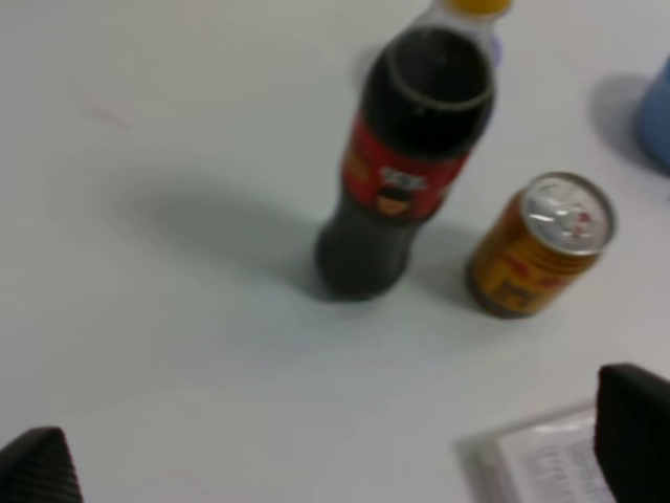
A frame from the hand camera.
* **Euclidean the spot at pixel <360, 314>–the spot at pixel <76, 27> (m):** 0.30
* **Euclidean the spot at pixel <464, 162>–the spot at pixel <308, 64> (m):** 0.25
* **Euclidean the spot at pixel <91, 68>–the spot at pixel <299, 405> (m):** 0.28
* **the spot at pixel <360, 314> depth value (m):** 0.40
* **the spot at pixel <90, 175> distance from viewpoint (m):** 0.41
